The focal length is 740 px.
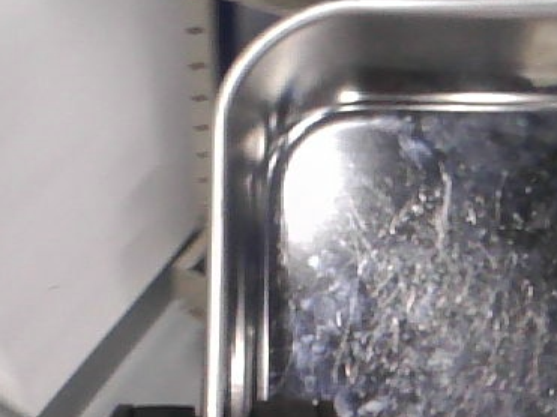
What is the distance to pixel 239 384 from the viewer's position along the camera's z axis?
0.416 ft

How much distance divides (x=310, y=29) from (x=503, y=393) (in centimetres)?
8.3

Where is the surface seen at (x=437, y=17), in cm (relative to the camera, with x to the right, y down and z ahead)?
(3.2, -3.8, 15.5)

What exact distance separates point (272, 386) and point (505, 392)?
4.7 centimetres

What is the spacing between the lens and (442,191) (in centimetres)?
16.4

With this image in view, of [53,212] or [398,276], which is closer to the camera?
[398,276]

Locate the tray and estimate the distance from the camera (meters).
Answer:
[469,360], 0.155 meters

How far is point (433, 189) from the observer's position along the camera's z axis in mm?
164

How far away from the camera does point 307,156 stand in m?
0.167

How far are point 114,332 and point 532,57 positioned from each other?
3.605 feet

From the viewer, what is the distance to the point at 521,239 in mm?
164

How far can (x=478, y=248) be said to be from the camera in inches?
6.36

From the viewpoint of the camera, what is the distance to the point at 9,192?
2.538 ft

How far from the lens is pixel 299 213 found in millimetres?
160

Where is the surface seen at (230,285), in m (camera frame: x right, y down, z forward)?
(-0.009, 0.014, 0.135)

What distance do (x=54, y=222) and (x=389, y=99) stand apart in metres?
0.751

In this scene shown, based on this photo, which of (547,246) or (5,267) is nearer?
(547,246)
